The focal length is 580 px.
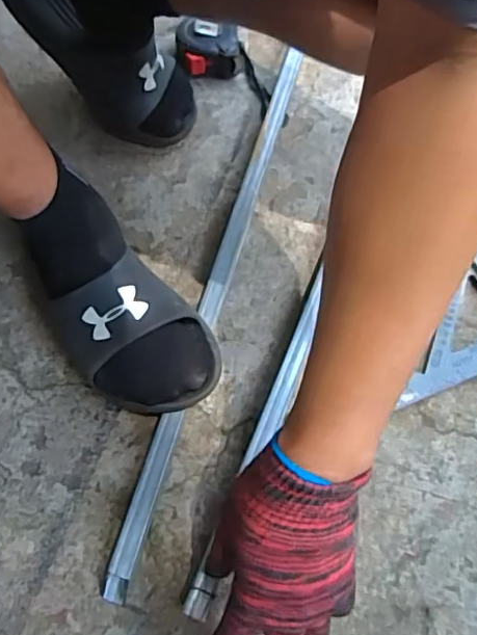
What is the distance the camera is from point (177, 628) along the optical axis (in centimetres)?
45.6

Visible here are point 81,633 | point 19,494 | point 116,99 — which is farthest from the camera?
point 116,99

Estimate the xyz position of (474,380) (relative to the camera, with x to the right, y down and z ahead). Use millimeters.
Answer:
(221, 60, 564)

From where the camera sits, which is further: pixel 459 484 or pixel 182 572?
pixel 459 484

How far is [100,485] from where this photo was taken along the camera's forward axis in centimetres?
50.3

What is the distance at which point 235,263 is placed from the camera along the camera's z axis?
23.67 inches

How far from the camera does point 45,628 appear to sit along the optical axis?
44.8 centimetres

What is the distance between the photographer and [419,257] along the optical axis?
0.981 feet

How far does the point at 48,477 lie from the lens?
0.502 metres

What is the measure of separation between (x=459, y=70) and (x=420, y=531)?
1.243ft

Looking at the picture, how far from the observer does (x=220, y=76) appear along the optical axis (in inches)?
28.35

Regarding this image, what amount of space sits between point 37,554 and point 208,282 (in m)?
0.288

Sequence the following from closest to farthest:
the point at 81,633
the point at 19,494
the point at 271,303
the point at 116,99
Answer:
the point at 81,633 → the point at 19,494 → the point at 271,303 → the point at 116,99

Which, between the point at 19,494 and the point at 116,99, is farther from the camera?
the point at 116,99

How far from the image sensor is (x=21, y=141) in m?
0.397

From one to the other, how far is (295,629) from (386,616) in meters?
0.129

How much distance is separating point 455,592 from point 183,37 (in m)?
0.652

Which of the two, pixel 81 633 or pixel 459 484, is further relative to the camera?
pixel 459 484

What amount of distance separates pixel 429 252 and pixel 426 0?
11.2 centimetres

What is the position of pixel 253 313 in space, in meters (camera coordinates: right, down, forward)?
(0.013, -0.004, 0.587)

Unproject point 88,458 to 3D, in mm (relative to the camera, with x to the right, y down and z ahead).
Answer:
(-135, 127, 513)

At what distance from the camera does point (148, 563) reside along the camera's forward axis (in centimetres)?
47.6

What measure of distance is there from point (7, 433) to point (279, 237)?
0.337 meters
